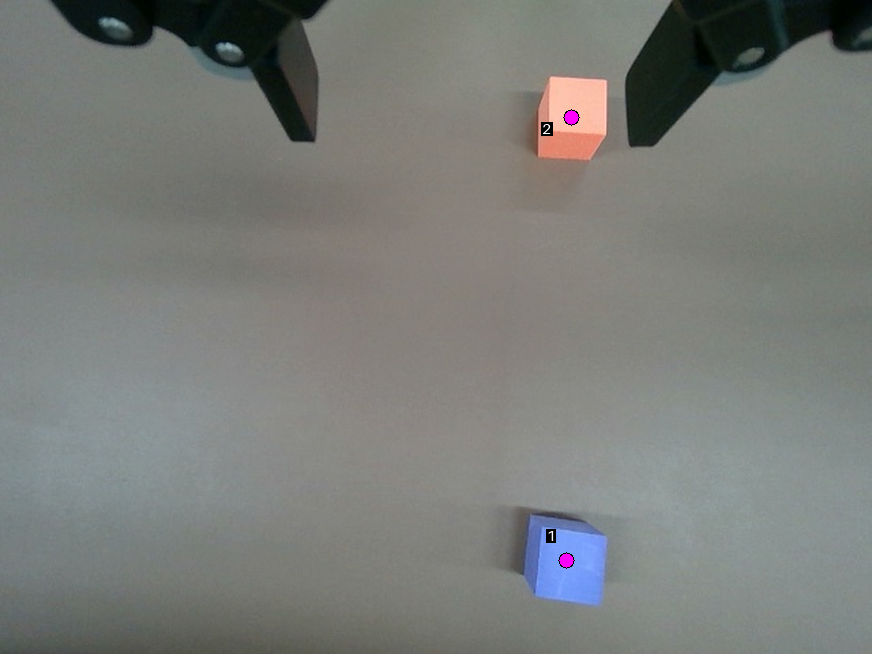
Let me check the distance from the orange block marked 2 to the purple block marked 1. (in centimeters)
43.4
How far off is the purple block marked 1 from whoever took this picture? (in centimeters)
47.1
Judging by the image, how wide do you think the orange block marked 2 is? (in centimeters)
7.4
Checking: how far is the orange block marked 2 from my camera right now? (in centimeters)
54.6
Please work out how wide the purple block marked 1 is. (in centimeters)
7.4
